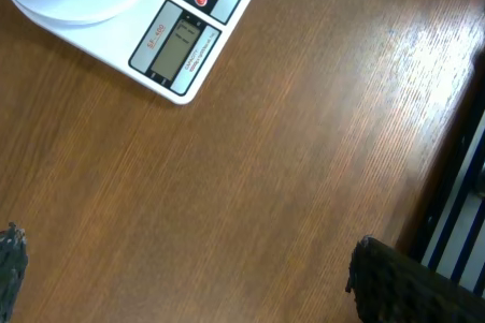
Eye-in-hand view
Is the display on the left or right of the gripper as seen in the photo?
Answer:
Left
gap between jaw tips and the scale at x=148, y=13?
Answer:
Approx. 24.5 cm
How far forward must the end effector still travel before its fingertips draw even with the display?
Answer:
Approx. 23.1 cm
